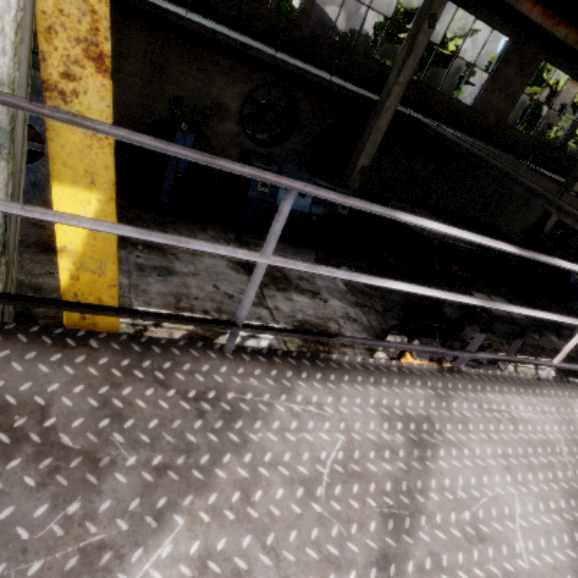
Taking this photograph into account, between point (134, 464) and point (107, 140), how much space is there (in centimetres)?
200

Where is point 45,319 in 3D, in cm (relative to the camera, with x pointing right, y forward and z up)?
(-379, 727, -51)

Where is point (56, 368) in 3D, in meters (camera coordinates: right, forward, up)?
(-0.67, 1.34, -0.24)

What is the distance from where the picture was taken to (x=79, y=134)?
2557 mm

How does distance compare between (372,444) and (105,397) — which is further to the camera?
(372,444)

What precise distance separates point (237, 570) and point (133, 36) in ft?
53.8

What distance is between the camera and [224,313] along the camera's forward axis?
30.4 ft

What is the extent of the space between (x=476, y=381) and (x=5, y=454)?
1.97 metres

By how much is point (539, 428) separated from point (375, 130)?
14.4 m

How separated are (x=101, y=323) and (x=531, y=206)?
24.8m

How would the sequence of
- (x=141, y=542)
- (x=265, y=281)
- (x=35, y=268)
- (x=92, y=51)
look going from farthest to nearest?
(x=265, y=281)
(x=35, y=268)
(x=92, y=51)
(x=141, y=542)

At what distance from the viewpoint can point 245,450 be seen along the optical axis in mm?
1336

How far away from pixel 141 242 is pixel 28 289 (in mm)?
3016

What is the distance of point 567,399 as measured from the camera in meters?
2.44

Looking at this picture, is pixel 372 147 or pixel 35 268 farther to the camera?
pixel 372 147

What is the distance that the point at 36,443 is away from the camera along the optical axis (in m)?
1.12

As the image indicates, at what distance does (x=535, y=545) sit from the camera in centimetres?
144

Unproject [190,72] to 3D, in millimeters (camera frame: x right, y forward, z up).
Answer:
(-3119, 15559, 6846)

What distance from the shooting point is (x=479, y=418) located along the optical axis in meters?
1.95

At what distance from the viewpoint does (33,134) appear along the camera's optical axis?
12.0 metres

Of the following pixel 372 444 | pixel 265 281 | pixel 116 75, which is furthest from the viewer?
pixel 116 75

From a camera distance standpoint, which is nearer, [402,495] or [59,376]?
[59,376]

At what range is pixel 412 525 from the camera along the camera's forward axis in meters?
1.33
